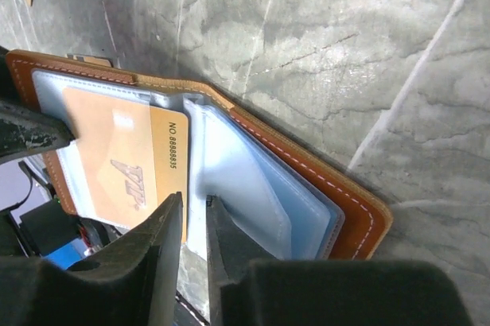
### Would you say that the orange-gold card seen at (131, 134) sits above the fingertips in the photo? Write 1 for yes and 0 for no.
1

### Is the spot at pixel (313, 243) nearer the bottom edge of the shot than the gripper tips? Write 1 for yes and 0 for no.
1

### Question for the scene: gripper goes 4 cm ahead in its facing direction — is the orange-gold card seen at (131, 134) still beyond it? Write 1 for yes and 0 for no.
0

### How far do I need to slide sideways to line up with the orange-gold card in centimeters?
left by 2.5

